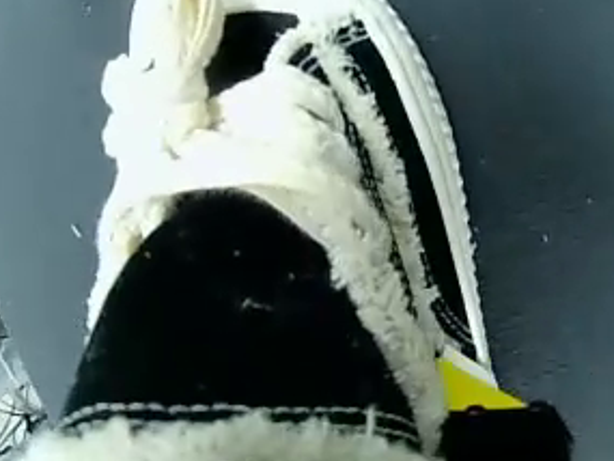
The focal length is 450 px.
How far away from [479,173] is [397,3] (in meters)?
0.071

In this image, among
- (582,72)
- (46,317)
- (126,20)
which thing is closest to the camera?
(582,72)

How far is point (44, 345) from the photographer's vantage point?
25.2 centimetres

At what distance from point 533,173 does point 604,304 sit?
0.060 metres

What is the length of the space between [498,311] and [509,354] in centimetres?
1.9

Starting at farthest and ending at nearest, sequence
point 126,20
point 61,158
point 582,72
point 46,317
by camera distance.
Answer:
point 46,317 > point 61,158 > point 126,20 > point 582,72

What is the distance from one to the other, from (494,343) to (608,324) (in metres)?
0.047

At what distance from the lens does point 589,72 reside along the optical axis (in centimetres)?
13.2

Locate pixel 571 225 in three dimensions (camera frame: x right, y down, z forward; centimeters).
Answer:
(9.5, 0.0, 14.4)

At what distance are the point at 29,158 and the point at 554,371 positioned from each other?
0.289 metres

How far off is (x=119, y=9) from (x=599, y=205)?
0.764 ft

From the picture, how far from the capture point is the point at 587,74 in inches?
5.23

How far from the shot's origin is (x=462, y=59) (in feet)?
0.483

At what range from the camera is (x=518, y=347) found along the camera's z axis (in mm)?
158

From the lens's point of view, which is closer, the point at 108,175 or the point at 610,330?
the point at 610,330

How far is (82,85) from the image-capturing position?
207 millimetres

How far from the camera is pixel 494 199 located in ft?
0.498

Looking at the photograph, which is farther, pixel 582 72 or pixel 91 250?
pixel 91 250

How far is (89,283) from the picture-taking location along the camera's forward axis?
22.4cm

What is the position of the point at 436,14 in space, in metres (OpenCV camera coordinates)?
(0.045, -0.079, 0.147)

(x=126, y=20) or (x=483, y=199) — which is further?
(x=126, y=20)

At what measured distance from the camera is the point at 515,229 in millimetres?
151

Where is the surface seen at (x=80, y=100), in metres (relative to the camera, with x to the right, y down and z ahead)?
(-0.121, -0.062, 0.209)
